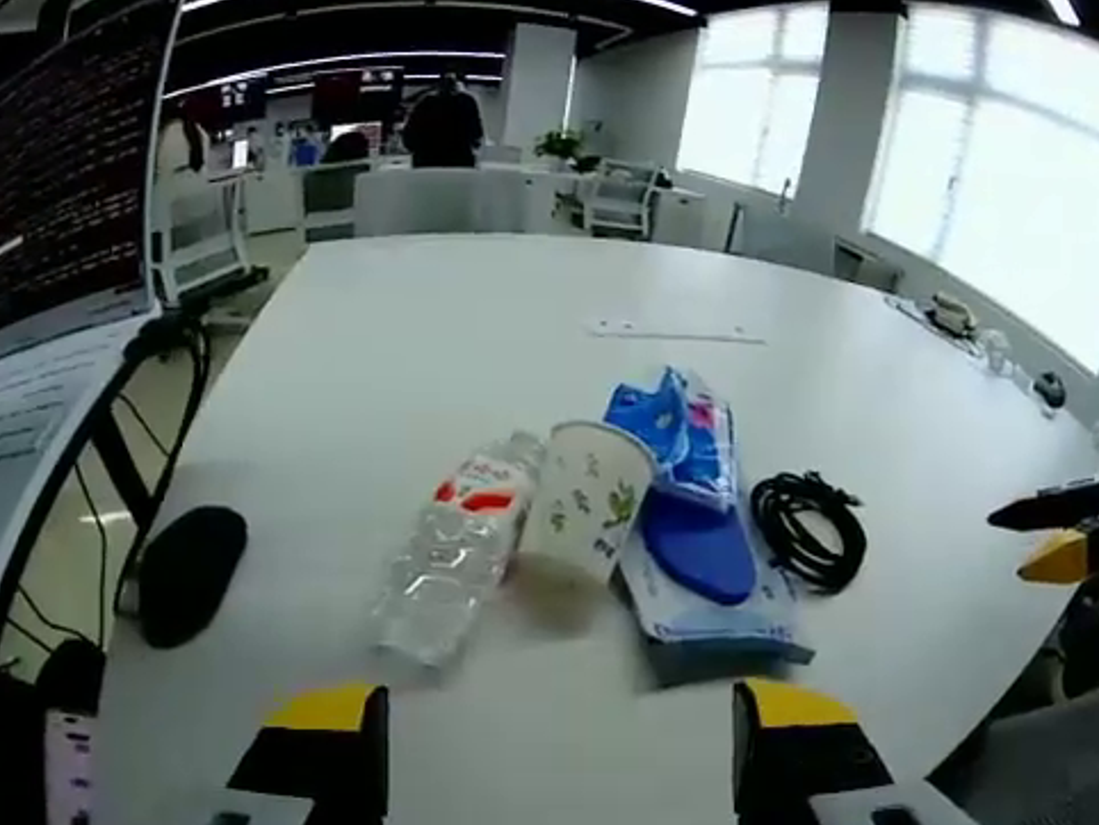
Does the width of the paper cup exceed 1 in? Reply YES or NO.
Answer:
YES
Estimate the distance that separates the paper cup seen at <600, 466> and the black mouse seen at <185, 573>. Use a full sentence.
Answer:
The real-world distance between the paper cup seen at <600, 466> and the black mouse seen at <185, 573> is approximately 10.0 in.
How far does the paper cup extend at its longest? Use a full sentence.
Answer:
From one end to the other, the paper cup is roughly 3.4 in.
